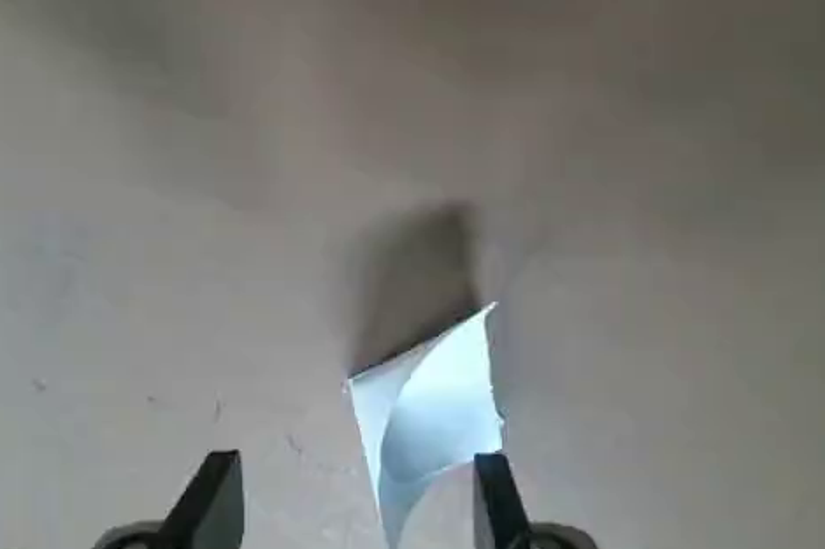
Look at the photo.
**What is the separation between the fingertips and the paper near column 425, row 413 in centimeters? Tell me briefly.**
Approximately 6.3cm.

